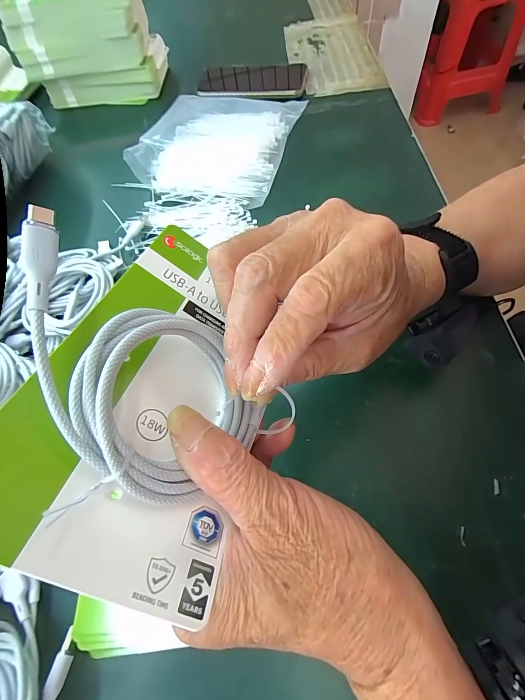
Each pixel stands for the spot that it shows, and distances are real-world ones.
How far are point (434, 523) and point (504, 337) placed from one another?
0.16m

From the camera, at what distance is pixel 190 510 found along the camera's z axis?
144mm

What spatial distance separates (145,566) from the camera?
123 millimetres

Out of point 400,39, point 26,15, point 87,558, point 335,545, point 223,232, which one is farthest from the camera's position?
point 400,39

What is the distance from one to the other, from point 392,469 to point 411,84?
160.6 cm

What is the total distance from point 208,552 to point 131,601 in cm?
3.2

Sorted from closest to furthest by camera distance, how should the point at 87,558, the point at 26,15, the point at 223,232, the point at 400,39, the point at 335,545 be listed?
the point at 87,558
the point at 335,545
the point at 223,232
the point at 26,15
the point at 400,39

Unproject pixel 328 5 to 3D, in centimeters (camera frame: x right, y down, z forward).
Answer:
(11.4, -59.3, 58.7)

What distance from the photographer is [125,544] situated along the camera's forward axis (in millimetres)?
124

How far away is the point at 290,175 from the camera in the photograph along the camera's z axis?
40.3 centimetres

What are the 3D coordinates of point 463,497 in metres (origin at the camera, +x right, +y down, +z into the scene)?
(0.145, 0.106, 0.245)

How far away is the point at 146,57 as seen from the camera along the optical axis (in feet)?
1.58

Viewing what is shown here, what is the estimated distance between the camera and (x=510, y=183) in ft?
0.91

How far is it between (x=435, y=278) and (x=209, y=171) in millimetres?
311

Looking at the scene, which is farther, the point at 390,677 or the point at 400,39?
the point at 400,39

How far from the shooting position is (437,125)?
1.50m

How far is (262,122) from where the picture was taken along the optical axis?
1.457 feet

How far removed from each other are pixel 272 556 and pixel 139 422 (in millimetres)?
78

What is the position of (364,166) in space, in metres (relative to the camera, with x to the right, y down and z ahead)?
(0.126, -0.226, 0.420)

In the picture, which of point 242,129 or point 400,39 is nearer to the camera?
point 242,129

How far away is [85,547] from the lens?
11.6 centimetres

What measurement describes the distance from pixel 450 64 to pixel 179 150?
1.49 metres

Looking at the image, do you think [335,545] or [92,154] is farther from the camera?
[92,154]
